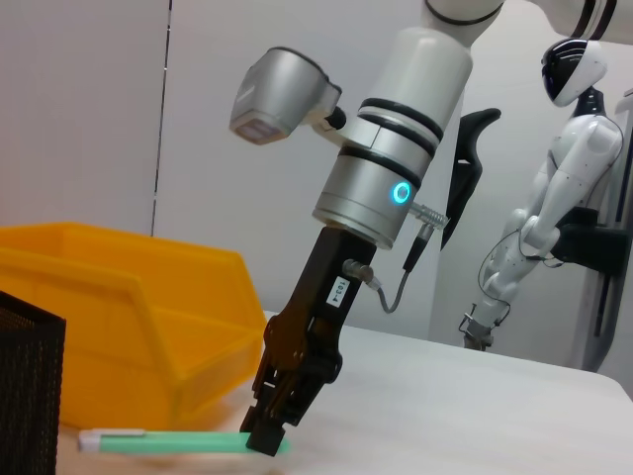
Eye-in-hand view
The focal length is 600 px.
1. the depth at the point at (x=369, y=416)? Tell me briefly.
In camera coordinates, the point at (x=369, y=416) has a depth of 0.507 meters.
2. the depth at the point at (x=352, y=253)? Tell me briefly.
In camera coordinates, the point at (x=352, y=253) has a depth of 0.395 meters.
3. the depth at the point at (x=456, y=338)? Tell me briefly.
In camera coordinates, the point at (x=456, y=338) has a depth of 2.467 meters.
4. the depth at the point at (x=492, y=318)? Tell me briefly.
In camera coordinates, the point at (x=492, y=318) has a depth of 1.920 meters.
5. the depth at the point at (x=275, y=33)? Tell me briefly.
In camera coordinates, the point at (x=275, y=33) has a depth of 0.802 meters.
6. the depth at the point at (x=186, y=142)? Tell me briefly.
In camera coordinates, the point at (x=186, y=142) has a depth of 0.836 meters.
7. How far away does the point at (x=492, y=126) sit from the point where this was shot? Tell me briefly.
In this image, the depth of the point at (x=492, y=126) is roughly 2.334 meters.
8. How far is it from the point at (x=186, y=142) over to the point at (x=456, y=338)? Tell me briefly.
Between the point at (x=186, y=142) and the point at (x=456, y=338), the distance is 1.882 meters.
